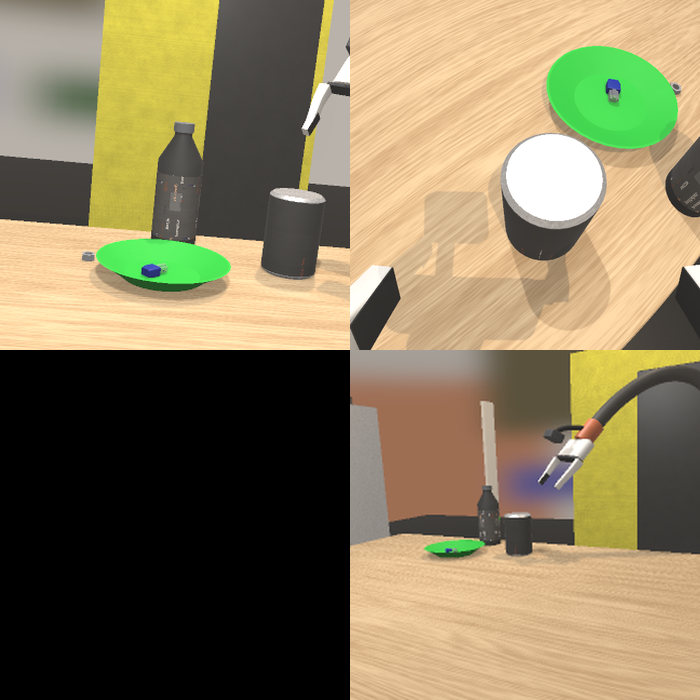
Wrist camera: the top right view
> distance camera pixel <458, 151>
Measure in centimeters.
The z-distance from the camera to pixel <458, 151> is 34.7 centimeters.
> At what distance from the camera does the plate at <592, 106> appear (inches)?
The plate at <592, 106> has a depth from the camera of 14.8 inches.
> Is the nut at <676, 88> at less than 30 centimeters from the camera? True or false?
False.
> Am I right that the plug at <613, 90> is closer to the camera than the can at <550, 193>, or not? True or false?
False.
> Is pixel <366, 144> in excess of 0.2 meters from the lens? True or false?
True.
